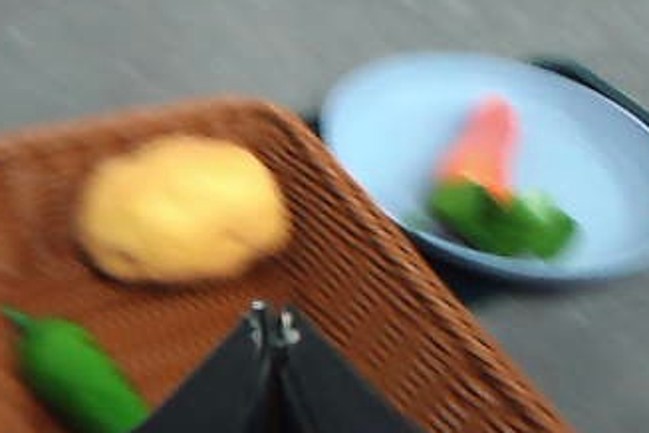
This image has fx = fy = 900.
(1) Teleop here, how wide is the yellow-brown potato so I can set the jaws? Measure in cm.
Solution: Close to 9.3 centimeters.
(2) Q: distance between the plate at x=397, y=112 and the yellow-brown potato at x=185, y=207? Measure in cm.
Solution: 21.9 centimeters or so.
